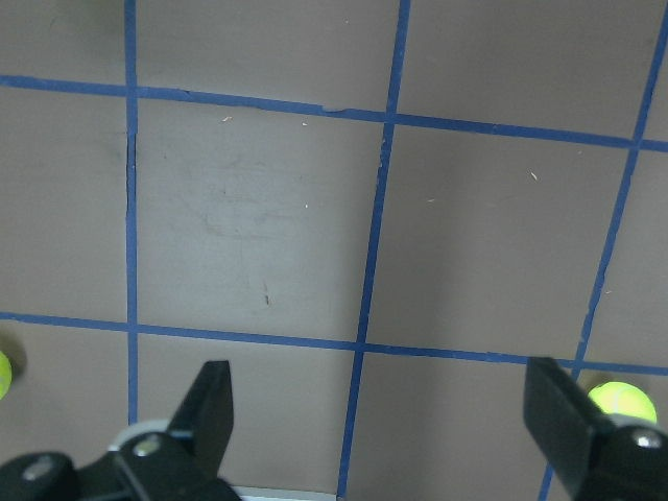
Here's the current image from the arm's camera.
pixel (220, 484) depth estimate	8.1 cm
estimated depth of pixel (445, 195)	47.8 cm
pixel (280, 328) distance from pixel (445, 195)	21.7 cm
pixel (216, 229) camera distance	48.2 cm
camera range to pixel (482, 402)	54.3 cm
pixel (513, 69) depth	44.7 cm
pixel (220, 484) to pixel (513, 69) dist	45.5 cm
sensor-to-pixel (172, 394) distance	53.1 cm
